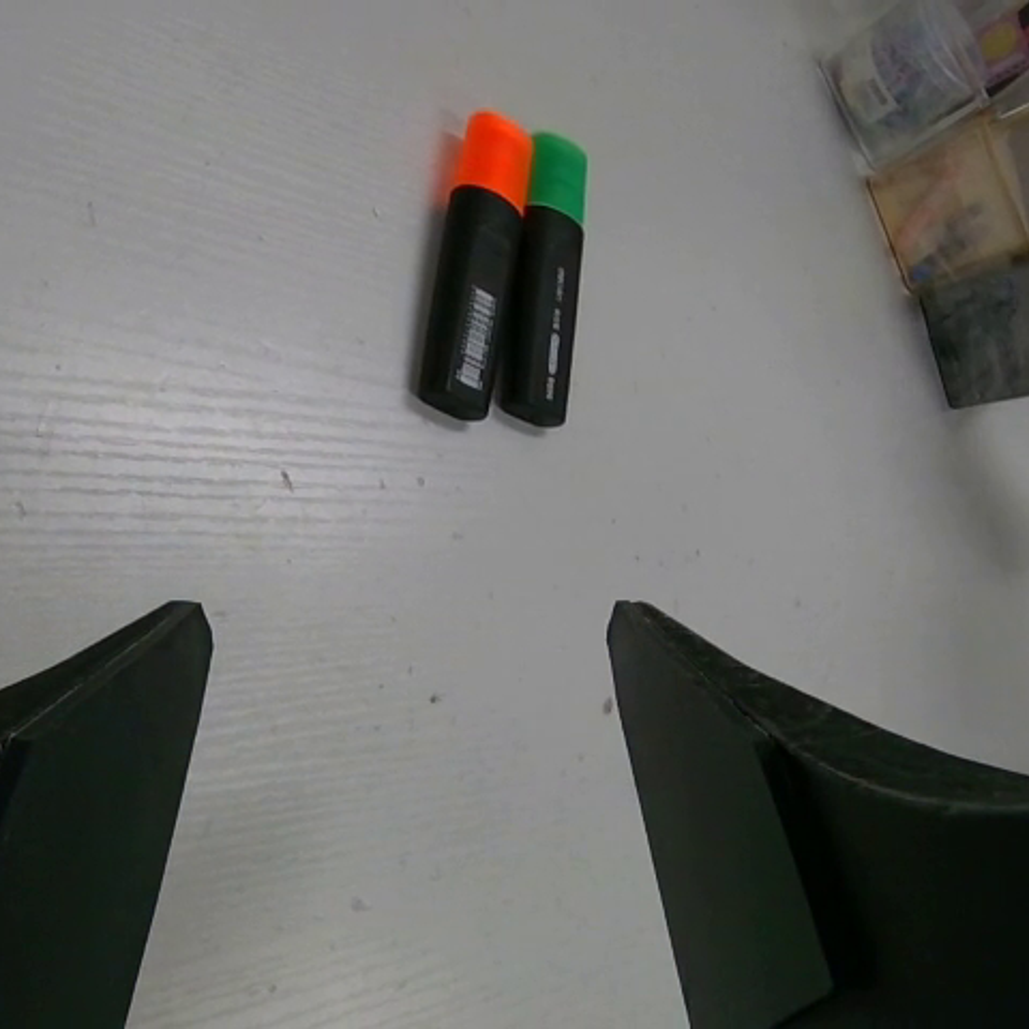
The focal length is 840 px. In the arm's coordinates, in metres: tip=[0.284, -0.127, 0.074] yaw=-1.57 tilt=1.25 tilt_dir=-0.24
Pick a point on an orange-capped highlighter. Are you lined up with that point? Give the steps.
Orange-capped highlighter: at (487, 198)
Spot straight below the gripper: (252, 659)
Gap right in the image ≈ 0.062 m
Gap up in the image ≈ 0.146 m
Image right, in the arm's axes = (cos(yaw), sin(yaw)) = (cos(-1.57), sin(-1.57)) = (0.001, -1.000)
Image up, in the arm's axes = (-sin(yaw), cos(yaw)) = (1.000, 0.001)
Move = gap right × image right + gap up × image up = 0.062 × (0.001, -1.000) + 0.146 × (1.000, 0.001) = (0.146, -0.062) m
Target = tip + move = (0.284, -0.127) + (0.146, -0.062) = (0.430, -0.189) m
Length of the move = √(0.146² + (-0.062)²) = 0.159 m
Lined up (within 0.02 m)? 0.159 ≥ 0.02, so no
